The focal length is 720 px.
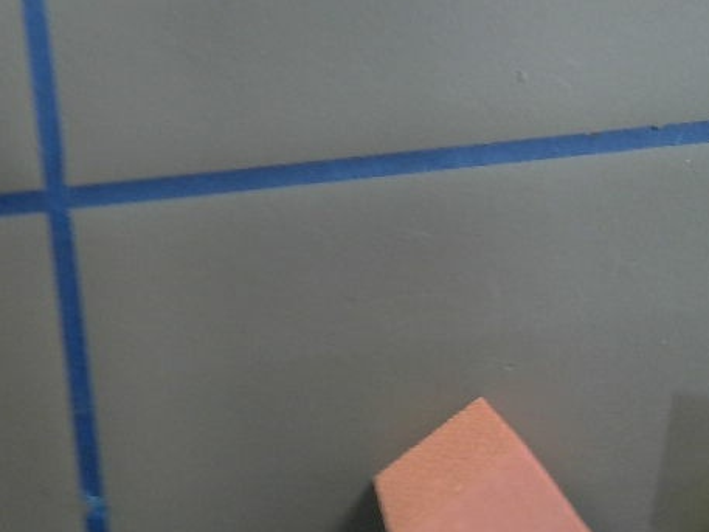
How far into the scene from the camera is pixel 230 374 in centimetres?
31.6

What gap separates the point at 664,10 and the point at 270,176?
0.19 metres

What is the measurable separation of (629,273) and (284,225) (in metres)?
0.16

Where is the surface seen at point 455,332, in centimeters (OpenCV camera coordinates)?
(4.5, 3.0, 32.5)

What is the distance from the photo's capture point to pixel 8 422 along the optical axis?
0.31 m

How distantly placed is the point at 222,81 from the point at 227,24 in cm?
2.4

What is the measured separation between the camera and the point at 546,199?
32.4 cm

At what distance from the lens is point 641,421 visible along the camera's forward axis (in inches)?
13.24

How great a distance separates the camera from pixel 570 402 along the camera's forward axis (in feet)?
1.09

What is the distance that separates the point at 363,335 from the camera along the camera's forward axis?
1.051 ft

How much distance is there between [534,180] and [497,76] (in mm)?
49

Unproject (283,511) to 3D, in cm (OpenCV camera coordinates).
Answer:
(-3.2, 10.9, 32.3)

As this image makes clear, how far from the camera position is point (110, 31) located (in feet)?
0.98

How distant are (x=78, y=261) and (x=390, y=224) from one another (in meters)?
0.14

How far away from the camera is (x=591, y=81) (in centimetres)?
32.2

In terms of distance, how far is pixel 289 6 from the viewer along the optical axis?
30.6cm

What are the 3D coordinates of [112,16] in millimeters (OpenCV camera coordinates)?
(-102, -105, 299)

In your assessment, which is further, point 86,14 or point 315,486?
point 315,486

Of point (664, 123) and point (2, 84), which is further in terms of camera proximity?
point (664, 123)

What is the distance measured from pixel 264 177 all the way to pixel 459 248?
0.09 meters
